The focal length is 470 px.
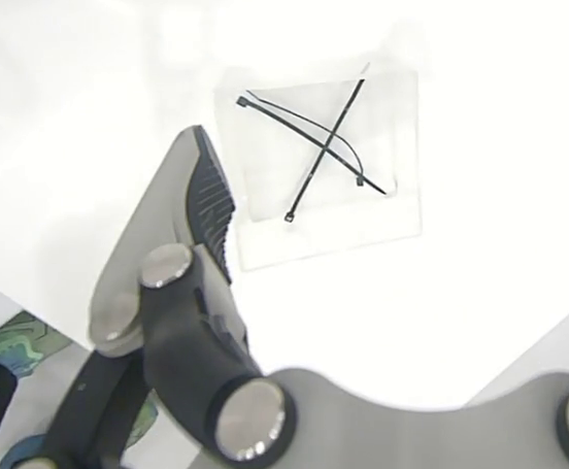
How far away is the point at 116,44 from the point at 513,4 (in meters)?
0.210

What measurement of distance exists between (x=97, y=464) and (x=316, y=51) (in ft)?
0.650

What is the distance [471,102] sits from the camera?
0.253m

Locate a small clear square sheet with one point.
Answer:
(349, 222)

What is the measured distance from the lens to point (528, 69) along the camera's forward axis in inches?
9.52

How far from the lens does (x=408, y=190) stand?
0.930 feet

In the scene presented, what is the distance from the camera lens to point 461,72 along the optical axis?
243 millimetres

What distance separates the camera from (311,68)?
0.243 metres

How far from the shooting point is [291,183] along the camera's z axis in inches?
10.96

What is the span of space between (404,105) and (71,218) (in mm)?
180

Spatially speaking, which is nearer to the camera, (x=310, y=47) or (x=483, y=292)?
(x=310, y=47)

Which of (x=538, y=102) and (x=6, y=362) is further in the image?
(x=6, y=362)

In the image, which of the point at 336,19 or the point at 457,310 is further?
the point at 457,310

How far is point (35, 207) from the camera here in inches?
11.02

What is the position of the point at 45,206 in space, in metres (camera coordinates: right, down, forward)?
(-0.112, -0.020, 0.280)

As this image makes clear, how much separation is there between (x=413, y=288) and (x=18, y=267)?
21.5cm

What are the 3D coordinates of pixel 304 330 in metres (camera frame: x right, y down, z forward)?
(0.017, 0.057, 0.332)

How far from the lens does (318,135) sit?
0.263 m
